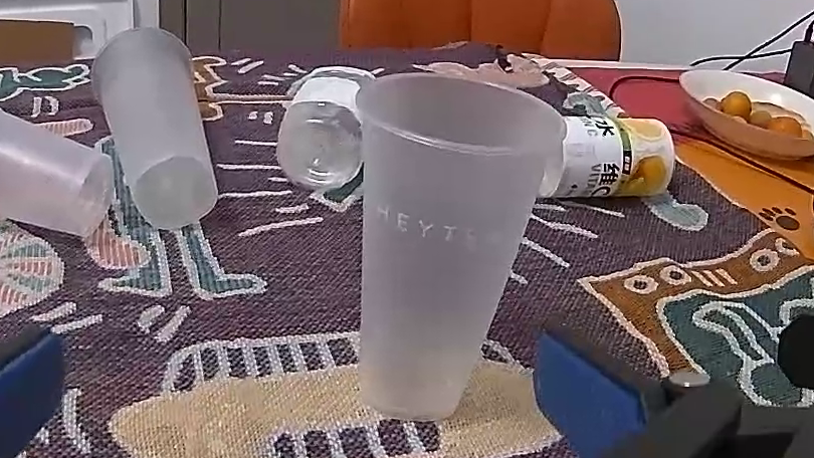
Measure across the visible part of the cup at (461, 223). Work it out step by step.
Real size ≈ 14.6 cm
Opposite edges: (461, 78), (462, 394)
Size in the image = √((462 − 461)² + (394 − 78)²) = 316 px
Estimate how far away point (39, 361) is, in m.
0.12
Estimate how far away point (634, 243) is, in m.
0.48
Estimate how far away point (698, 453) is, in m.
0.07
